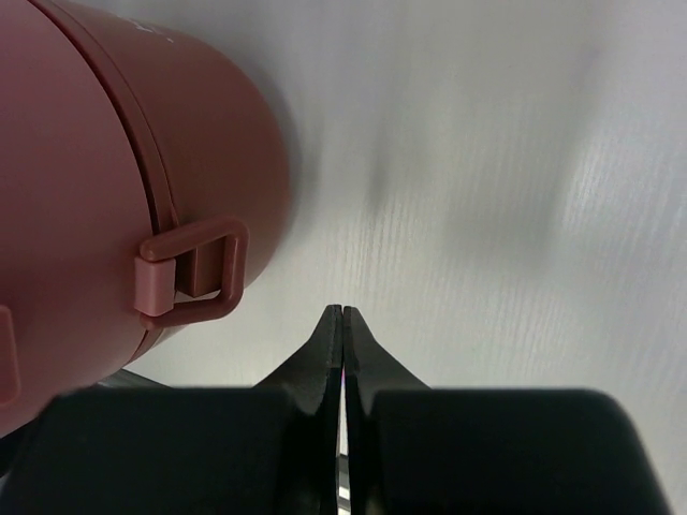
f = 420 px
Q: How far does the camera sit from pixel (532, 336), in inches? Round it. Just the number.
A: 8
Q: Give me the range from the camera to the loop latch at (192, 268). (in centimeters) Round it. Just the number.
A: 13
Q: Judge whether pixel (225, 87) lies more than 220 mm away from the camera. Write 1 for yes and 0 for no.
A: 0
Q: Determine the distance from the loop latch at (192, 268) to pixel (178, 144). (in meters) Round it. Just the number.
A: 0.04
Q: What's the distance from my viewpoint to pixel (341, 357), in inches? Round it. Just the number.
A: 4
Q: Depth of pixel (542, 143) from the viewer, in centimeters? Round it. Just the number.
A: 17
